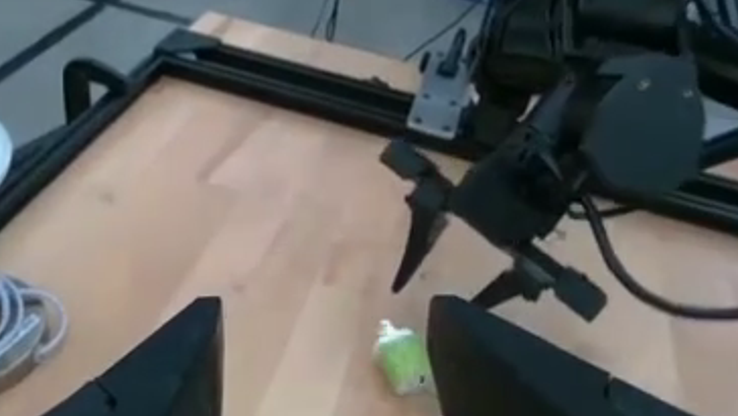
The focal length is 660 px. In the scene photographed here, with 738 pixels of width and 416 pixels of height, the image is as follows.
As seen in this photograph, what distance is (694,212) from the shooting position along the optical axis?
0.69 m

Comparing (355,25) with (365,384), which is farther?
(355,25)

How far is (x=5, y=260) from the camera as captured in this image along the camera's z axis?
18.59 inches

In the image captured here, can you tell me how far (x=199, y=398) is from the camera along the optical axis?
0.08 metres

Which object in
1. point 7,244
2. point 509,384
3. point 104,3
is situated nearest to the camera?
point 509,384

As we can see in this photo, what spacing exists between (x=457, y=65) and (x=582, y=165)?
441 millimetres

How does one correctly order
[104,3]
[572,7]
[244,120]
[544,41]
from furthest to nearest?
[104,3], [244,120], [544,41], [572,7]

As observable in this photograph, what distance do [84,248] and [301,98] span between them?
301 millimetres

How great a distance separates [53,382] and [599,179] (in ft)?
1.16

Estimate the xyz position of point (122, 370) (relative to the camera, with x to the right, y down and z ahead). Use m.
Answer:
(-0.029, 0.019, 0.074)

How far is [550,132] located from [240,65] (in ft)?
1.39

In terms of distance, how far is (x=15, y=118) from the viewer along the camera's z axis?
6.711ft

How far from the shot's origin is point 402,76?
81.0 cm

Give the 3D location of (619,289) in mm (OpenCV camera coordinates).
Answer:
(209, 69, 599)

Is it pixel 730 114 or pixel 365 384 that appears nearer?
pixel 365 384

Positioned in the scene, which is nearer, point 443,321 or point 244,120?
point 443,321

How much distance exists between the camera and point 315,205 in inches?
23.67

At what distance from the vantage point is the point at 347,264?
0.55 meters

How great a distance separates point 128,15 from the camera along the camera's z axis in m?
2.72

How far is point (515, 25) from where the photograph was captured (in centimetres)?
62.0

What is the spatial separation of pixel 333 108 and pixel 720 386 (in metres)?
0.42

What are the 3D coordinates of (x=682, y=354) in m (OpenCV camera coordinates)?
(0.240, 0.114, 0.555)

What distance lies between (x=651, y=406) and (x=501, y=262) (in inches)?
20.85
